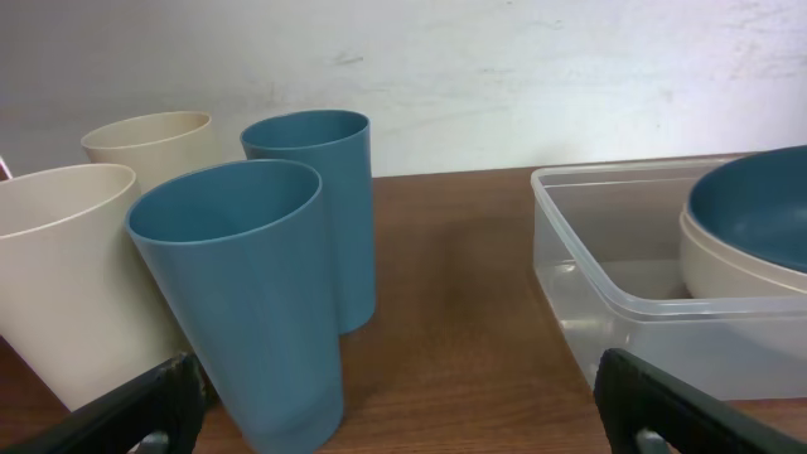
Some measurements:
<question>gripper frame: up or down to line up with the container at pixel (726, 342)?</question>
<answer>down</answer>
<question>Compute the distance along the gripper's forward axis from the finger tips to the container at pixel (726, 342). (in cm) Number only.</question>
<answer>10.8</answer>
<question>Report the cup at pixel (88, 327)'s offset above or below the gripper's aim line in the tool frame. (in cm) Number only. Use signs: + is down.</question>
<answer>7.8</answer>
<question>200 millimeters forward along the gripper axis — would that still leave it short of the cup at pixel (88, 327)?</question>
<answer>Nope.</answer>
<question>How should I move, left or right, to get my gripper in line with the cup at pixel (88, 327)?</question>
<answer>left</answer>
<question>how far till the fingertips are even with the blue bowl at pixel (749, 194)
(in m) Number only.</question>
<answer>0.267</answer>
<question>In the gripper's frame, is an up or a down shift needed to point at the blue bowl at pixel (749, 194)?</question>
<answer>down</answer>
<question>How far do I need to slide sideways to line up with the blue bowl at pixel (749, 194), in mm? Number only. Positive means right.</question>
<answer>307</answer>
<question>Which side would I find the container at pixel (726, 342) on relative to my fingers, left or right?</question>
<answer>right</answer>
